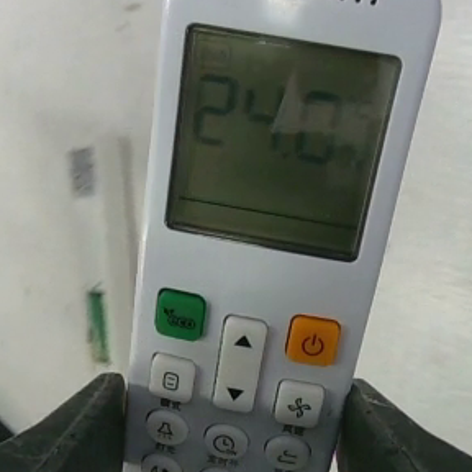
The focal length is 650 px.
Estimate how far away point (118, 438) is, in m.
0.139
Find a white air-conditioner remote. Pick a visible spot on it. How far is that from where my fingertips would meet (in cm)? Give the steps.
Where the fingertips would meet: pixel (229, 392), depth ≈ 14.9 cm
White air-conditioner remote: pixel (299, 38), depth ≈ 10.5 cm
Forward = object depth − fingertip depth = 10.5 − 14.9 = -4.4 cm
Right of the fingertips ≈ 1.2 cm
Down from the fingertips ≈ -6.3 cm
Straight-line distance = √(forward² + right² + down²) = √((-4.4)² + 1.2² + (-6.3)²) = 7.8 cm
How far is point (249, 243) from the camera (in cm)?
11.8
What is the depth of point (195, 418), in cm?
13.4
